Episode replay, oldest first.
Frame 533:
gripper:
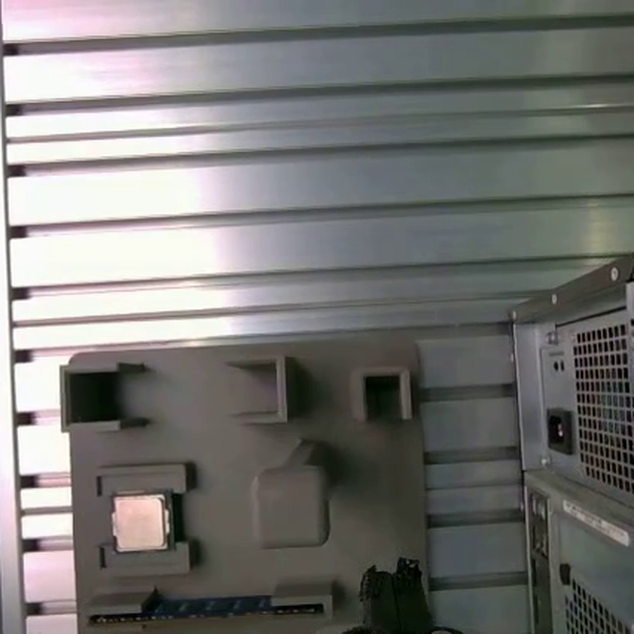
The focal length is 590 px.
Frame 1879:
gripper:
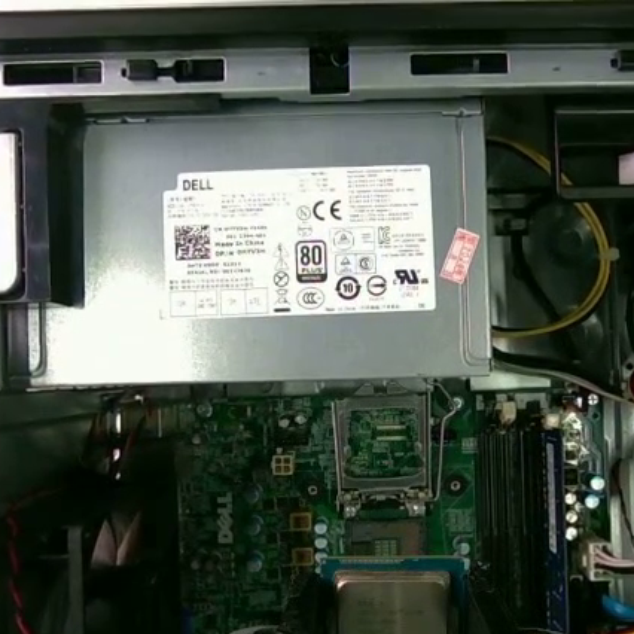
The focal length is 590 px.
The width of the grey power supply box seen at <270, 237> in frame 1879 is 7.8 centimeters.
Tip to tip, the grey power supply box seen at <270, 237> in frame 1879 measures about 11.2 centimeters.
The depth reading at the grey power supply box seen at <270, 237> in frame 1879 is 17.0 centimeters.
